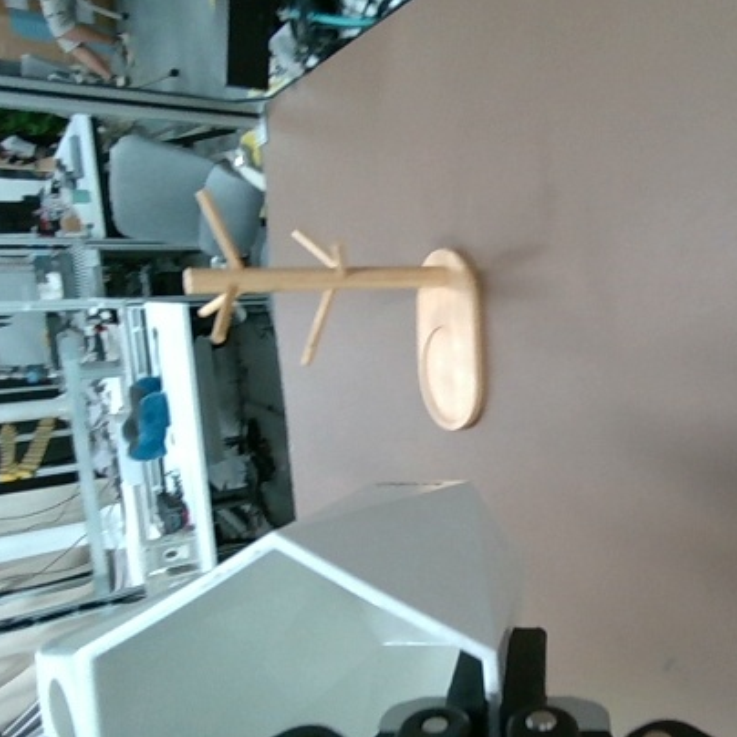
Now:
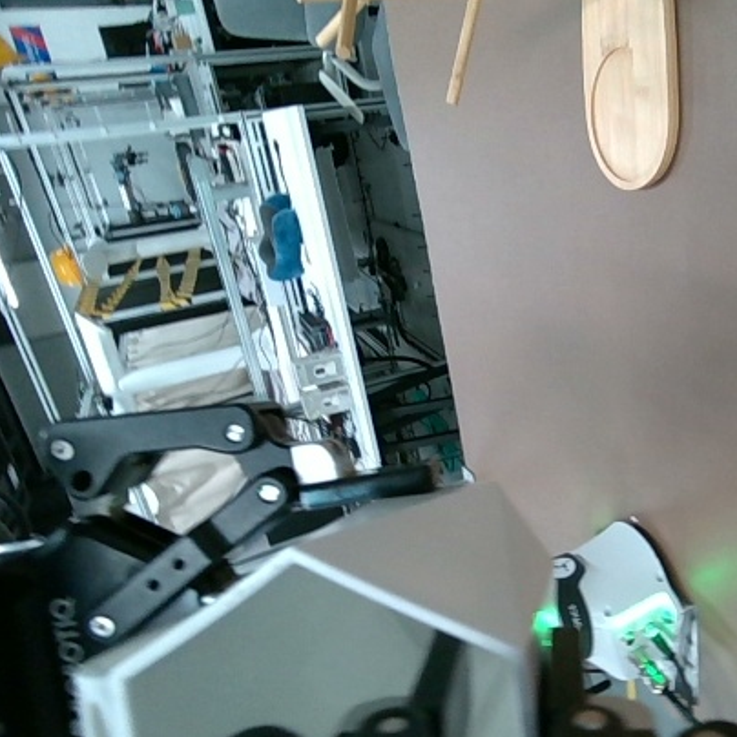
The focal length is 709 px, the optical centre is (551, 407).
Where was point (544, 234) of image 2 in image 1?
[388, 452]
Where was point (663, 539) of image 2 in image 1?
hidden
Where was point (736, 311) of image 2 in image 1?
[525, 531]
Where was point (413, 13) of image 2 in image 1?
[293, 259]
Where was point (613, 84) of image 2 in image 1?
[439, 351]
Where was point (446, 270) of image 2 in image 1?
[304, 470]
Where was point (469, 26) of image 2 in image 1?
[324, 310]
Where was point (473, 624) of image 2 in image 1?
moved
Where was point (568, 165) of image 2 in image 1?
[407, 401]
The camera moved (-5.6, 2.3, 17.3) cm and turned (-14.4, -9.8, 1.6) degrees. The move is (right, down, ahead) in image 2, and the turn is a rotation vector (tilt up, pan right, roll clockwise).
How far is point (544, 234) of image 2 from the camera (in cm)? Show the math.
Match in image 1: (388, 452)
Lens distortion: small
Corrected for the turn = (388, 452) rotated by (14.4, 9.8, -1.6) degrees = (510, 276)
Parallax in y = 276 − 234 = 42 px
Pixels from centre = 276 − 407 = -131 px
Depth = (focal length × move down − pixels from centre × move ahead) ÷ parallax = (709 × 2.3 − (-131) × 17.3) ÷ 42 = (1630.7 − (-2266.3)) ÷ 42 = 3897 ÷ 42 = 92.8 cm
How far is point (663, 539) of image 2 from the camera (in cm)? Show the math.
Match in image 1: hidden, so can't triangulate
Estimated depth ≈ 88.1 cm
